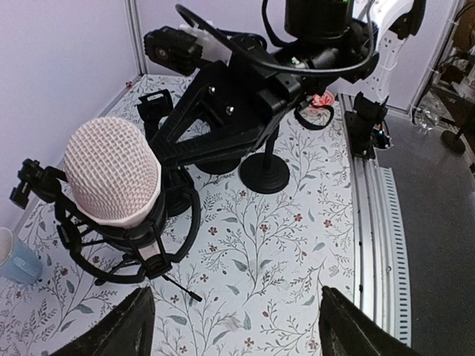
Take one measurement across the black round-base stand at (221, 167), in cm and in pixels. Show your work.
Physical size ≈ 8.6 cm
Endpoints: (199, 170), (238, 165)
Size in pixels = √((238 − 199)² + (170 − 165)²) = 39 px
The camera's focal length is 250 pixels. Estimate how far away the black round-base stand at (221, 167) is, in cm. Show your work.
Distance from the camera = focal length × physical size / size in pixels = 250 × 8.6 / 39 = 55.1 cm
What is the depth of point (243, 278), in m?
0.407
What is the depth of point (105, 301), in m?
0.362
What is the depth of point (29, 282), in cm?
34.0
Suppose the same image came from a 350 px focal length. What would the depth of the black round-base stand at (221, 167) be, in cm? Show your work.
Distance from the camera = focal length × physical size / size in pixels = 350 × 8.6 / 39 = 77.2 cm
